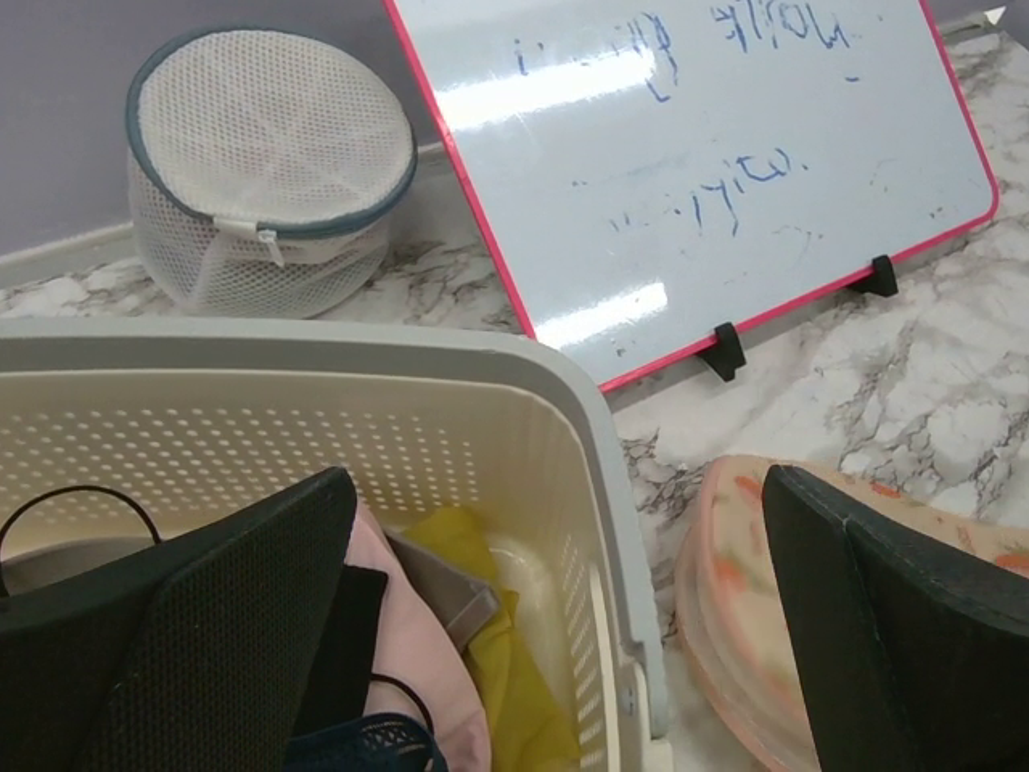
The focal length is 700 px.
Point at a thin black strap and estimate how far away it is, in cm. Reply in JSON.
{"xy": [76, 489], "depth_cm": 32.0}
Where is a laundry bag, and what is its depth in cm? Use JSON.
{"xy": [270, 137], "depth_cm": 42.5}
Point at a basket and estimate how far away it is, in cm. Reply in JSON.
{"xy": [190, 410], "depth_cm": 29.2}
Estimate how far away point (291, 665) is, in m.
0.118
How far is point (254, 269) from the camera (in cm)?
42.3
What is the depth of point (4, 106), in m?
0.428
